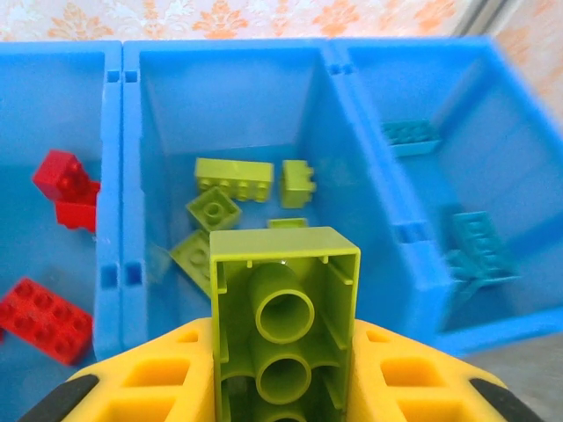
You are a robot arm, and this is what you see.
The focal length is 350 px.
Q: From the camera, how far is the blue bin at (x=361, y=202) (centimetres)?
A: Somewhere near 22.7 cm.
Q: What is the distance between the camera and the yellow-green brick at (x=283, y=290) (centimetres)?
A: The depth is 7.6 cm.
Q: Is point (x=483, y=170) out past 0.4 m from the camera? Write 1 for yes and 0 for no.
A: 0
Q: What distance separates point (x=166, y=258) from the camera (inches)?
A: Close to 9.5 in.
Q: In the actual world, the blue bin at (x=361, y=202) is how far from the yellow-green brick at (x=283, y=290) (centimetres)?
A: I get 16.2 cm.
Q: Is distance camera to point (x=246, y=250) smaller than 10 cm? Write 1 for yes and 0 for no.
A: 1
